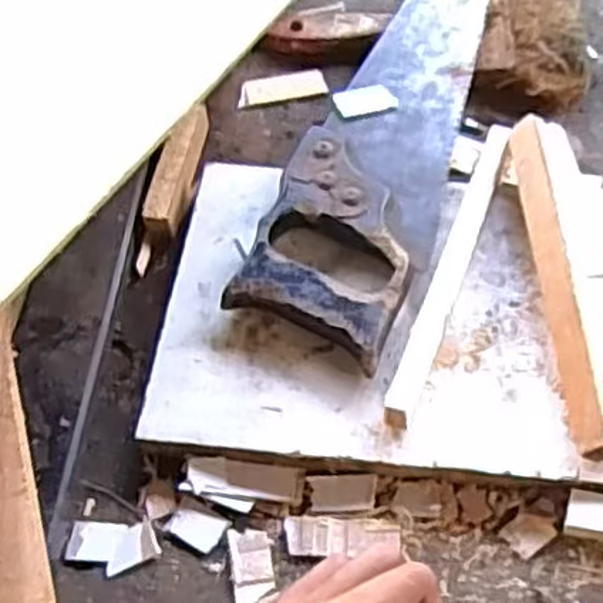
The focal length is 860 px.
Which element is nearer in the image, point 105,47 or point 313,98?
point 105,47

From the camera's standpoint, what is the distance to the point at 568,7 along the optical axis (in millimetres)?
604

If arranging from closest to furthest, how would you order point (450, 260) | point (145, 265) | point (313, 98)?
point (450, 260) → point (145, 265) → point (313, 98)

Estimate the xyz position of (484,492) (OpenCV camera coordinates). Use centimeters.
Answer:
(9.4, 9.8, 43.0)

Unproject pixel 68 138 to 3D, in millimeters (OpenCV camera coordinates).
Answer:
(-112, -78, 446)

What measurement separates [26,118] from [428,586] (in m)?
0.29

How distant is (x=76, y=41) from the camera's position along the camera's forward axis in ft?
1.64

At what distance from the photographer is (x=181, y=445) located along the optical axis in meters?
0.45

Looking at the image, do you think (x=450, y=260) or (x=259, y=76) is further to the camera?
(x=259, y=76)

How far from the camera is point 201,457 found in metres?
0.44

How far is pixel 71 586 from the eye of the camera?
0.42 meters

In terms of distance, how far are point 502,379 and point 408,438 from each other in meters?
0.06

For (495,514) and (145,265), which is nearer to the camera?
(495,514)

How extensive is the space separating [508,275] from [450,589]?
18.0cm

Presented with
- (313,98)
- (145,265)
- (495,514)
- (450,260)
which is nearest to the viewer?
(495,514)

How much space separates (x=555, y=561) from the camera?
40.9cm

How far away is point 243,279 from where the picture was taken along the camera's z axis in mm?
465

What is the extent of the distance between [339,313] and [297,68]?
9.39 inches

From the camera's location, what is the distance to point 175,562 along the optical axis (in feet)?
1.38

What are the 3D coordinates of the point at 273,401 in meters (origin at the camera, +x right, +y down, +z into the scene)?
(-0.013, 0.053, 0.448)

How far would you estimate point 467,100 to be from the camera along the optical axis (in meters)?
0.56

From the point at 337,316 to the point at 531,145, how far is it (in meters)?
0.16

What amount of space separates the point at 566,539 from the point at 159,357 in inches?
9.10
